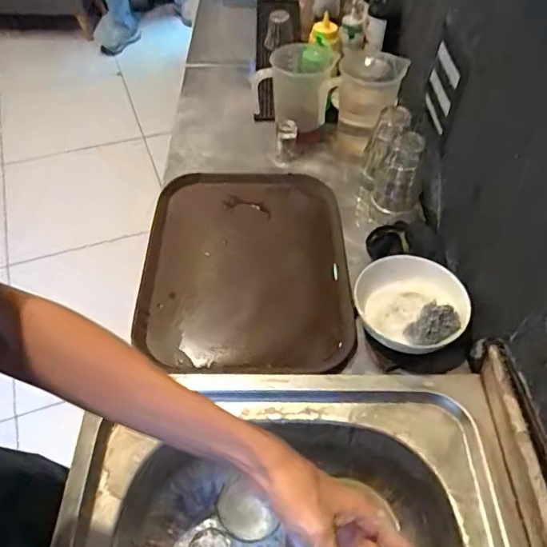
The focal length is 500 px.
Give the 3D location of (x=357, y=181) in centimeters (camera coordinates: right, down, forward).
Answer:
(14.7, -16.0, 86.9)

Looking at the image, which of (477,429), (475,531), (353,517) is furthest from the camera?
(477,429)

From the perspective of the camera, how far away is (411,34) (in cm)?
88.8

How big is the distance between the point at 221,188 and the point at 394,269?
33.9cm

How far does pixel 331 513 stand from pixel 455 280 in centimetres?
40.4

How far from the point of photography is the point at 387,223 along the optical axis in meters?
0.827

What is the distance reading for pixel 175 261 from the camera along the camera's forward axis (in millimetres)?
790

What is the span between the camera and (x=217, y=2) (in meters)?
1.344

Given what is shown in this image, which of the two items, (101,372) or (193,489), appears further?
(193,489)

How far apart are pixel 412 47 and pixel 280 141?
29.2 centimetres

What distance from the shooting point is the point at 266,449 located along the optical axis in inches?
15.64

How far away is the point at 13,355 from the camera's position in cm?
39.0

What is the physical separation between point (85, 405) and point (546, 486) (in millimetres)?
441

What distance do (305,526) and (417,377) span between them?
1.012 feet

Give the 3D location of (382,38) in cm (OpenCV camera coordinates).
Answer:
(21.2, -45.5, 96.5)

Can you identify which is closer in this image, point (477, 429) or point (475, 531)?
point (475, 531)

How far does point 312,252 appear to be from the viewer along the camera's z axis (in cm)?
82.7

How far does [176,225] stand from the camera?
32.76 inches

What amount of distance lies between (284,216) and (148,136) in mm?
1496

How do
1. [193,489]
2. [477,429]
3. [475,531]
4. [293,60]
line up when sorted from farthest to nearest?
[293,60]
[193,489]
[477,429]
[475,531]

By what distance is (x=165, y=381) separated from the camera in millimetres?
400

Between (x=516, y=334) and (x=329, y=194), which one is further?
(x=329, y=194)

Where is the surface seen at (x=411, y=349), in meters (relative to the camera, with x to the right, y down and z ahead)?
(0.174, 0.096, 0.628)
